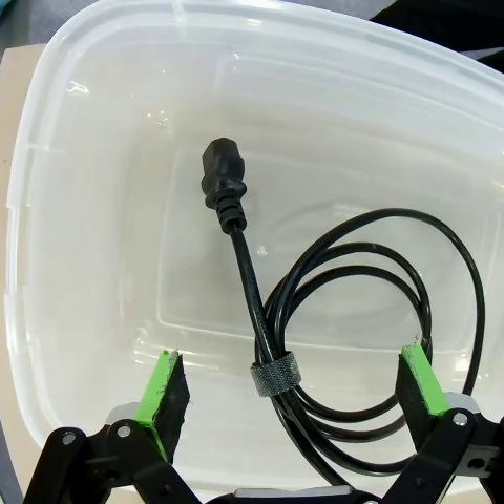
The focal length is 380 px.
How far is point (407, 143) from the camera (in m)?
0.233
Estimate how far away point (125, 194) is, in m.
0.214
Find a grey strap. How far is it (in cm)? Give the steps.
Position in the image: (277, 377)
Opposite edges: (255, 383), (297, 368)
Span in the image = √((297 - 255)² + (383 - 368)²) = 45 px
Real span ≈ 1.7 cm
Distance = focal length · real span / span in the image = 380 · 1.7 / 45 = 14.4 cm
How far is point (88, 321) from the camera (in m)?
0.187
